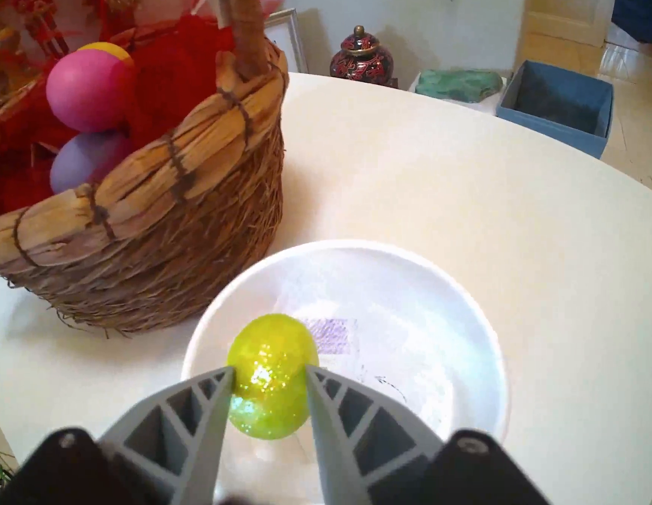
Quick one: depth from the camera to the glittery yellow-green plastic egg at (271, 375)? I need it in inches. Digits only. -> 4.6
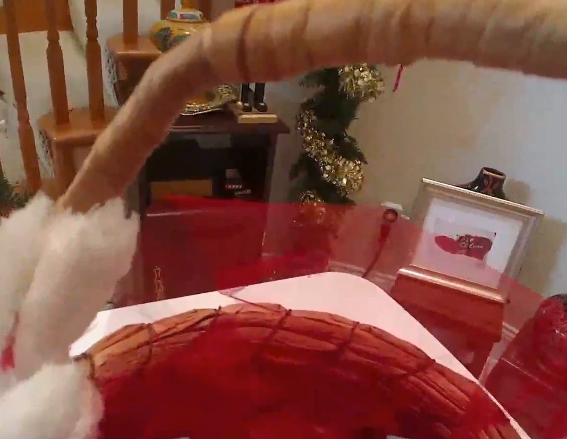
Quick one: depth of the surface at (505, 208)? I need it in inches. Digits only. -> 48.3
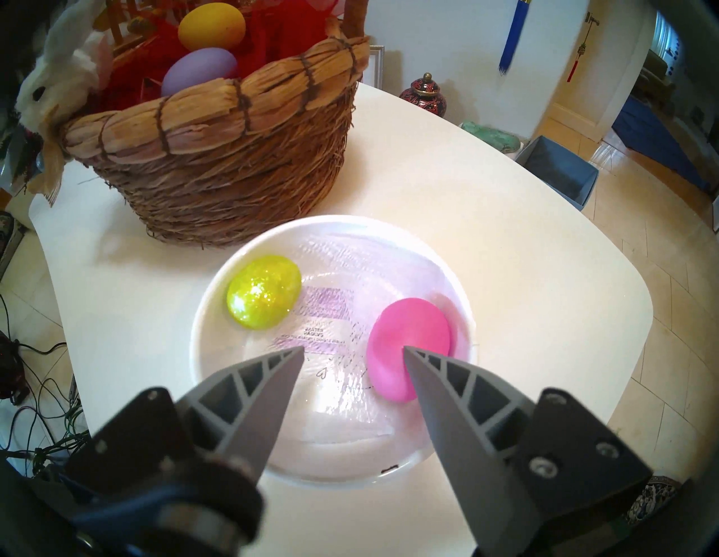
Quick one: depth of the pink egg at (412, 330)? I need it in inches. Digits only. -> 5.1
